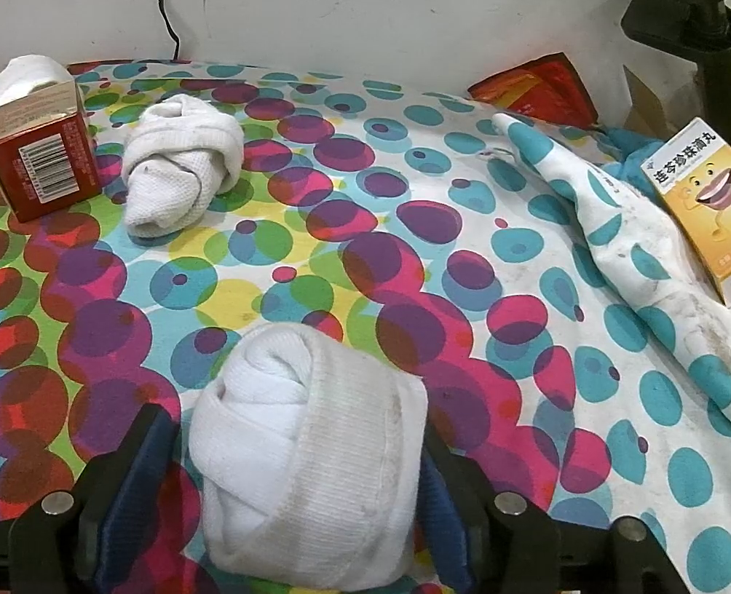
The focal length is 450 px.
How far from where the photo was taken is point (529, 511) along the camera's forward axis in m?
0.075

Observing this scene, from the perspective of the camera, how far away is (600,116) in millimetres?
277

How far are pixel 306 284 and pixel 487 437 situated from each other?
0.260 ft

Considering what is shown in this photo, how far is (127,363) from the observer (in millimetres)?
124

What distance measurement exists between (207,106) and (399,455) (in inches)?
6.27

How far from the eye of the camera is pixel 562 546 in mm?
70

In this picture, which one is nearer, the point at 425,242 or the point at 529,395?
the point at 529,395

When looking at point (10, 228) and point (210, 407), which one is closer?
point (210, 407)

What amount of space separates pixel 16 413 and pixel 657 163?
11.85 inches

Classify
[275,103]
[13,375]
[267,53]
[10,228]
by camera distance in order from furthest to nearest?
[267,53] → [275,103] → [10,228] → [13,375]

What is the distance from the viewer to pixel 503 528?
7.1 cm

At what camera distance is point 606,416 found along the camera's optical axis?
14.0 cm

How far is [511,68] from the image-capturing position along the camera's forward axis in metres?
0.261

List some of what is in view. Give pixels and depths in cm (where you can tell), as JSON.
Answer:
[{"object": "red carton", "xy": [42, 157], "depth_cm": 14.0}, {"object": "yellow box", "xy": [723, 201]}, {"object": "rolled white sock", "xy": [311, 463], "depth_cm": 8.0}]

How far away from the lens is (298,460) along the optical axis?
7.9cm

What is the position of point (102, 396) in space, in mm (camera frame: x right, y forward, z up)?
(-78, 116, -31)

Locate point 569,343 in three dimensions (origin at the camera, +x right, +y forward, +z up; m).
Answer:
(0.073, 0.148, -0.016)

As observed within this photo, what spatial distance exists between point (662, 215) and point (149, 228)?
0.223 meters
